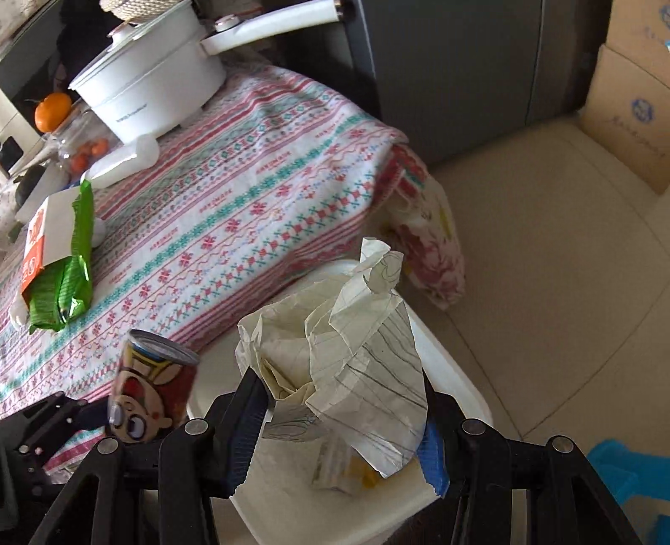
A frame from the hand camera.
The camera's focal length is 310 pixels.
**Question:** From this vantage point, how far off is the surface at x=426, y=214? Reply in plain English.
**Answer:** That's 33.2 centimetres.

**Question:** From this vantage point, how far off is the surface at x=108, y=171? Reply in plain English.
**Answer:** That's 37.7 centimetres.

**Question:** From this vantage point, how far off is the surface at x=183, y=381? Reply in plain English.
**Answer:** That's 16.5 centimetres.

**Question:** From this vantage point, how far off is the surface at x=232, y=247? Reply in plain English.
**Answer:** That's 26.9 centimetres.

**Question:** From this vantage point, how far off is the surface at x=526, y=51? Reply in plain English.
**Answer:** That's 44.5 centimetres.

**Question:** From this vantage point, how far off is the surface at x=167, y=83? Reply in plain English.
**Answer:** That's 34.3 centimetres.

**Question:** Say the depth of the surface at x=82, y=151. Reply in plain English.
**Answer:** Maybe 44.9 centimetres.

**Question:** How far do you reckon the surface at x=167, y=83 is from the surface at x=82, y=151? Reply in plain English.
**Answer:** They're about 29.4 centimetres apart.

